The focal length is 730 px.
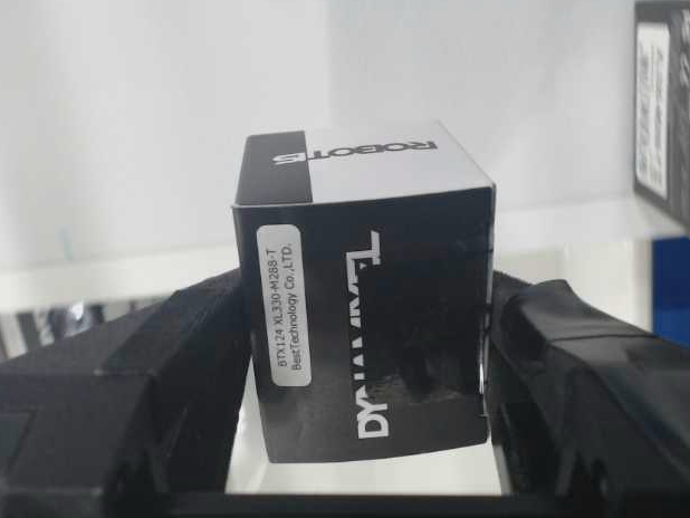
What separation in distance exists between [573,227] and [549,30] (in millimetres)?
64

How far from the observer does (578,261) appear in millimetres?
314

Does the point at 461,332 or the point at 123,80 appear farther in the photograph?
the point at 123,80

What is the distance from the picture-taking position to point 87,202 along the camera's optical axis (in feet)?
0.804

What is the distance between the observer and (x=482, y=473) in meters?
0.357

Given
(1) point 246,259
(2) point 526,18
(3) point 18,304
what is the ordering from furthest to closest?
1. (3) point 18,304
2. (2) point 526,18
3. (1) point 246,259

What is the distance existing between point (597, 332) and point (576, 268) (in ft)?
0.724

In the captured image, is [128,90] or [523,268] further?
[523,268]

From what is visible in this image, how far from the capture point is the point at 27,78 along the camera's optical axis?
233 mm

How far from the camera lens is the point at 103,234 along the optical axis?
249mm

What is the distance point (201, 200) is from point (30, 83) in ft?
0.215

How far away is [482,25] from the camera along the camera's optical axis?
223 millimetres

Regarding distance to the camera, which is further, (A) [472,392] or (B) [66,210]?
(B) [66,210]

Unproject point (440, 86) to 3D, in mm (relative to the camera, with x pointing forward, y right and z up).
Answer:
(230, 30, 54)

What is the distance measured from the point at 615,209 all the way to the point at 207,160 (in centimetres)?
13.6

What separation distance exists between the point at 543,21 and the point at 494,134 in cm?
3.6

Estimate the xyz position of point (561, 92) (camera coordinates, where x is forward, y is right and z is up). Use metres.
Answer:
(0.229, 0.068, 0.052)

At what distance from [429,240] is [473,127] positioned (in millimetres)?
113

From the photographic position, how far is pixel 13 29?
8.97 inches

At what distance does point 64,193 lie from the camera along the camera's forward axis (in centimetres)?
24.4

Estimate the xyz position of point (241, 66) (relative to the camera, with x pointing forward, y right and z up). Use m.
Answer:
(0.229, -0.033, 0.061)

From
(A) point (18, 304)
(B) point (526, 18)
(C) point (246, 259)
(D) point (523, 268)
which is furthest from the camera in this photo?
(D) point (523, 268)

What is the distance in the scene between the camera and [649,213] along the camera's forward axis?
0.789ft
